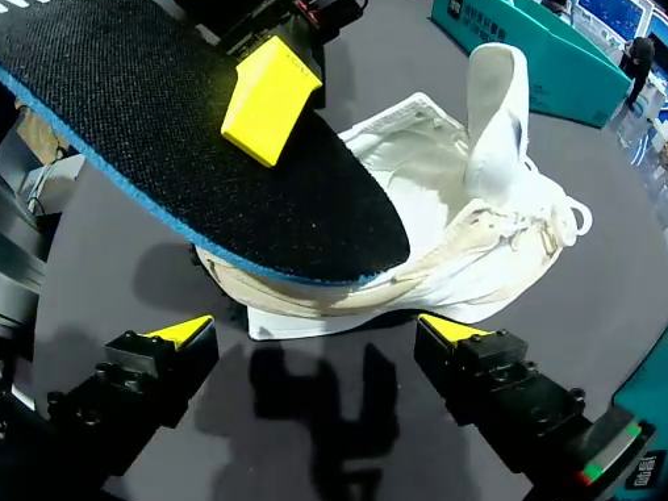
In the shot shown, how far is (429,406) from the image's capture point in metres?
0.168

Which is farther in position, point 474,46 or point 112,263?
point 474,46

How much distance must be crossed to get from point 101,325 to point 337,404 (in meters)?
0.206

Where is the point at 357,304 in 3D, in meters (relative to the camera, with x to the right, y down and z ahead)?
(0.010, 0.024, 0.123)

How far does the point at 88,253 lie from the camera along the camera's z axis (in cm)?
20.1

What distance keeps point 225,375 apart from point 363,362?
0.097 meters

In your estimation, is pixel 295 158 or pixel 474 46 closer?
pixel 295 158

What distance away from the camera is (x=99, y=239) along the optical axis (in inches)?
8.17

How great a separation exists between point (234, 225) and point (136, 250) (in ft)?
0.681

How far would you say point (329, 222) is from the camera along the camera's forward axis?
3.89 inches

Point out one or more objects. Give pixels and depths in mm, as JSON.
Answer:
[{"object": "insole", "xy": [153, 103], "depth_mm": 50}]

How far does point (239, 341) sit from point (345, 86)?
0.305m

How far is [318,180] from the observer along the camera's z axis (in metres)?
0.101

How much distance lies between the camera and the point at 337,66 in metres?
0.325

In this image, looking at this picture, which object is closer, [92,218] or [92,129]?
[92,129]

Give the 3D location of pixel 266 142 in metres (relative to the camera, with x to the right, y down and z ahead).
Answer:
(-0.020, -0.032, 0.077)

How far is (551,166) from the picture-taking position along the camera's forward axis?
0.266 meters

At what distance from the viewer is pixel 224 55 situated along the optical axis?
0.074 meters
